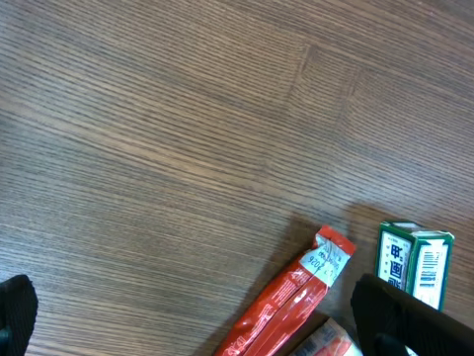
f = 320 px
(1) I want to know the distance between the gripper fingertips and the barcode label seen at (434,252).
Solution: ~16.7 cm.
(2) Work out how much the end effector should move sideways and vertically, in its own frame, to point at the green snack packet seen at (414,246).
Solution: Right by 12.8 cm, down by 4.6 cm.
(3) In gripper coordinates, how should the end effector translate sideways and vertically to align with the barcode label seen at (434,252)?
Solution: Right by 14.0 cm, down by 4.9 cm.
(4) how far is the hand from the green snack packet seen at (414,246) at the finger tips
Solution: ~15.7 cm.
